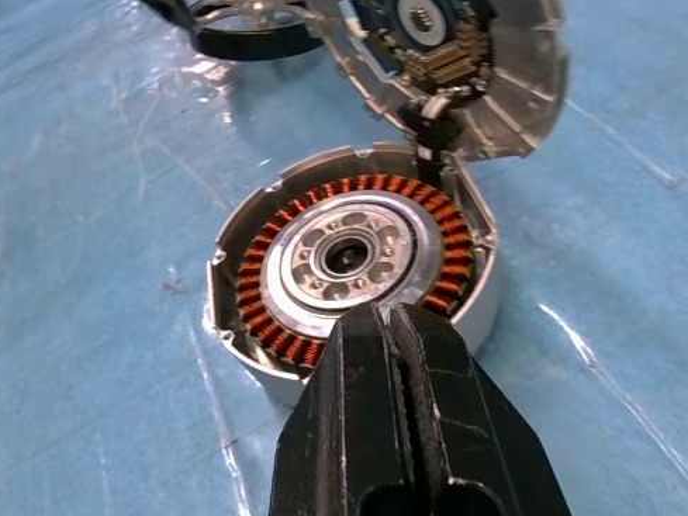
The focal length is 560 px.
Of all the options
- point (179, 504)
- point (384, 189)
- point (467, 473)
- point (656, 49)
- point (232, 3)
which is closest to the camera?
point (467, 473)

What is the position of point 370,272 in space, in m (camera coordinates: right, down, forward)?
(0.008, 0.005, 0.169)

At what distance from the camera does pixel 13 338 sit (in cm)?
23.8

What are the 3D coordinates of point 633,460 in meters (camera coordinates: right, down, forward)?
(0.075, 0.053, 0.145)

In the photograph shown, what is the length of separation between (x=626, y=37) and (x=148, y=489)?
0.868ft

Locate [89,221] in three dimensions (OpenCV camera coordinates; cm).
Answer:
(-12.8, -1.8, 27.4)

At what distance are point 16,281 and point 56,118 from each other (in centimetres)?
13.9

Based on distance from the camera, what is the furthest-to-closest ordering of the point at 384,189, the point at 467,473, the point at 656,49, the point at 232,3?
the point at 232,3, the point at 656,49, the point at 384,189, the point at 467,473

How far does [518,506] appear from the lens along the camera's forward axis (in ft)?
0.19

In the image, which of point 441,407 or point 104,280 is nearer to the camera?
point 441,407

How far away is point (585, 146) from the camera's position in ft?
0.70

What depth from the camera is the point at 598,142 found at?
21.4 cm

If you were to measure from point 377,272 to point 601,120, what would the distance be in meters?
0.12

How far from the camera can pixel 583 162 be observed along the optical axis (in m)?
0.21

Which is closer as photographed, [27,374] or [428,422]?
[428,422]

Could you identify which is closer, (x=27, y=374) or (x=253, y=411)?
(x=253, y=411)

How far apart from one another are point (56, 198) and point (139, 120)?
6.6cm

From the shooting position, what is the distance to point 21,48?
450mm

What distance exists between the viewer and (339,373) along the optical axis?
0.243 ft

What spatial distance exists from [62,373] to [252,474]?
98 mm

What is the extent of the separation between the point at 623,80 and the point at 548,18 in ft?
0.44

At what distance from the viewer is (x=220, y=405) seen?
0.625 feet

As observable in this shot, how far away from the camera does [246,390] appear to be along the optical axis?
0.19 meters
